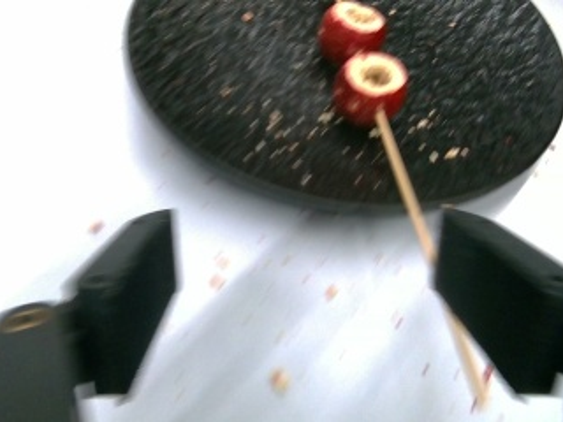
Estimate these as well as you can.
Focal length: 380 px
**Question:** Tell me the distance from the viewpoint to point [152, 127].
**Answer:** ~176 millimetres

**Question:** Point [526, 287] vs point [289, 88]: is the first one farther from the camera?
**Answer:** no

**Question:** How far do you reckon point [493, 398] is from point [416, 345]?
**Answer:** ~30 millimetres

